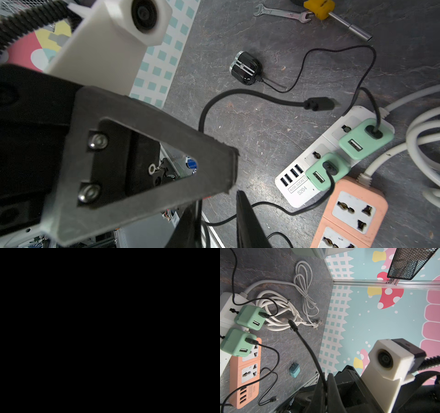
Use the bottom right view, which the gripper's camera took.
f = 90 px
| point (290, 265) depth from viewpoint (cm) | 31 |
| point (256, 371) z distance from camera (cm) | 23 |
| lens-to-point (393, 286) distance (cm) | 67 |
